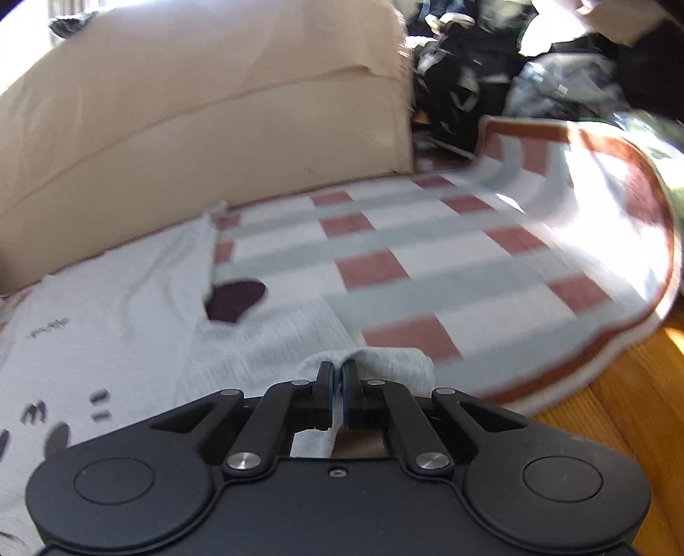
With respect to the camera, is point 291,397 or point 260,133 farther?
point 260,133

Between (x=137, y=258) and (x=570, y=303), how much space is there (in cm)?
64.0

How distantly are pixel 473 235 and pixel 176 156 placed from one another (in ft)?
1.818

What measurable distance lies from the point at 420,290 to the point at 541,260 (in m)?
0.163

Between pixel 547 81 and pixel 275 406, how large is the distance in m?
0.596

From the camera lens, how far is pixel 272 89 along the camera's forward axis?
0.501 m

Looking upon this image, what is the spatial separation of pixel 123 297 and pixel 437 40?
2.579 feet

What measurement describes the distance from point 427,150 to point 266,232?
52.1 centimetres

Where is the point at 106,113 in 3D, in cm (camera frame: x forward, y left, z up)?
(43.4, 46.3, 36.5)

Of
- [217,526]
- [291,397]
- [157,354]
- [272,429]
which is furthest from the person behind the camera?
[157,354]

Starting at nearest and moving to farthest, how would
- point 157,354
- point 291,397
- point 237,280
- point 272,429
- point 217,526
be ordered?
point 217,526, point 272,429, point 291,397, point 157,354, point 237,280

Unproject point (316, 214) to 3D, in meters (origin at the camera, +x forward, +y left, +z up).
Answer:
(0.501, 0.032, 0.129)

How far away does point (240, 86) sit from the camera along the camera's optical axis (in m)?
0.483

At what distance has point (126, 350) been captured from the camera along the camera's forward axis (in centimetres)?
29.0

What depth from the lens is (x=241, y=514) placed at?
0.137 ft

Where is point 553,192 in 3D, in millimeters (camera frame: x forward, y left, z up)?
(404, -347, 164)

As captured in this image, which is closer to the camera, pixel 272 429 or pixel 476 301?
pixel 272 429

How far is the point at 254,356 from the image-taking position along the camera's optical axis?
263 millimetres

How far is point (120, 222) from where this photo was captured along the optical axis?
0.570 metres

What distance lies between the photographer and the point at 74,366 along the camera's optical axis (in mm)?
277

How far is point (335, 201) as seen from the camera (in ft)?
1.760

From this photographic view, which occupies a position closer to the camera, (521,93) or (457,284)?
(457,284)

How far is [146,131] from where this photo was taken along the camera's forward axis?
48.5 centimetres
